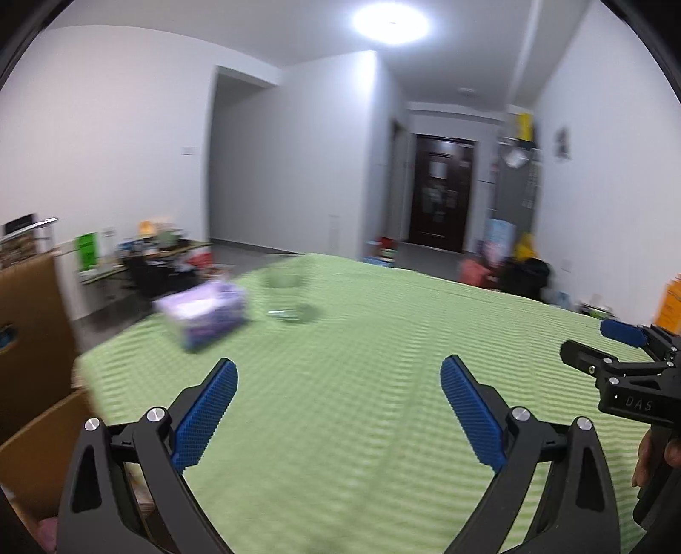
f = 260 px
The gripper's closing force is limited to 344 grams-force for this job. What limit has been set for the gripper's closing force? The gripper's closing force is limited to 344 grams-force.
What is the distance between the camera and the green checked tablecloth at column 362, row 384? Tell me briefly. About 0.33 metres.
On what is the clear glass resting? The clear glass is resting on the table covered with a green cloth.
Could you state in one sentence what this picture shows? The picture shows an indoor room seen from a gripper camera, with a green-covered table in front and a dark door in the background.
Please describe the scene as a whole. The view shows a white-walled room with a bright ceiling light and a dark door at the far end. A table with a green cloth fills the foreground and holds a purple and white package and a clear glass. Black gripper jaws with blue pads appear at the bottom, another gripper is partly visible at the right, and cardboard is visible at the left.
